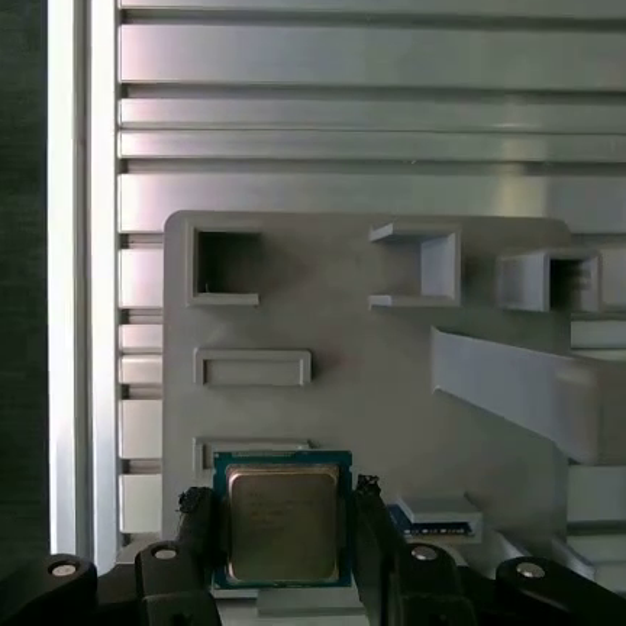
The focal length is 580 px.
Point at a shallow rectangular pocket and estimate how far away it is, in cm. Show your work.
Location: (252, 367)
Edge pixels: (194, 367), (312, 367)
Span in pixels = 312 − 194 = 118 px
Real span ≈ 5.9 cm
Depth = focal length × real span ÷ span in pixels = 580 × 5.9 ÷ 118 = 29.0 cm
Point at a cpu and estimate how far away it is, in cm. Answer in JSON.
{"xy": [283, 522], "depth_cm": 15.2}
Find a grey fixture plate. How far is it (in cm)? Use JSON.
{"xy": [365, 394], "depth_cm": 30.3}
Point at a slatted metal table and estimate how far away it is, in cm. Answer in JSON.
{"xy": [365, 61], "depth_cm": 30.9}
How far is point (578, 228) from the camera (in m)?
0.314
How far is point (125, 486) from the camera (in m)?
0.306
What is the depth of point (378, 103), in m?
0.310
